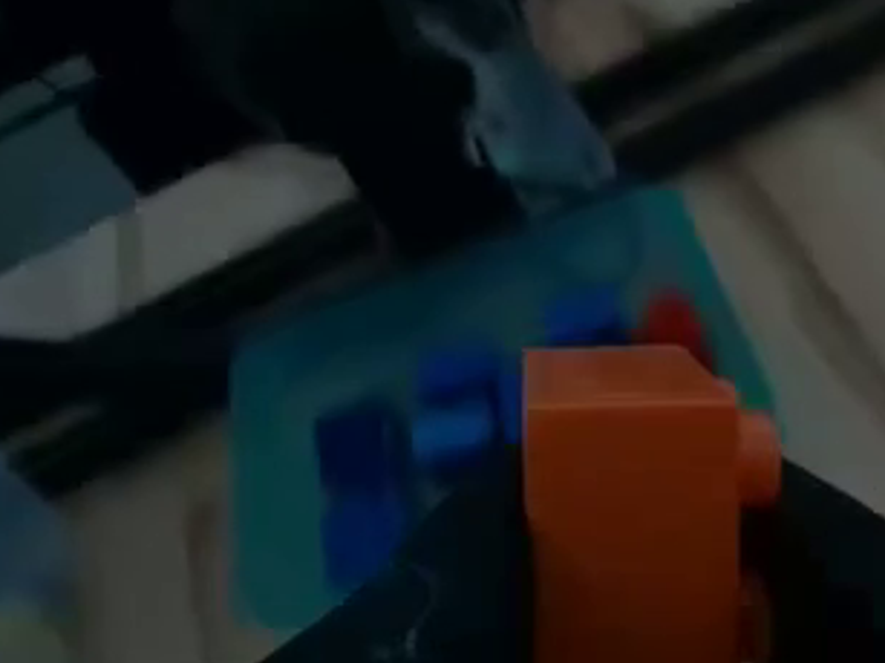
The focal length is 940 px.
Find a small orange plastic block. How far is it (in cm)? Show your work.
Location: (638, 456)
Edges: (536, 545), (737, 538)
Size in the image = √((737 − 536)² + (545 − 538)²) = 201 px
Physical size ≈ 1.8 cm
Distance = focal length × physical size ÷ size in the image = 940 × 1.8 ÷ 201 = 8.4 cm
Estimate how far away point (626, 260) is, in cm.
37.7
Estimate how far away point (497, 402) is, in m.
0.354
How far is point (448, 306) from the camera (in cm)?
39.4
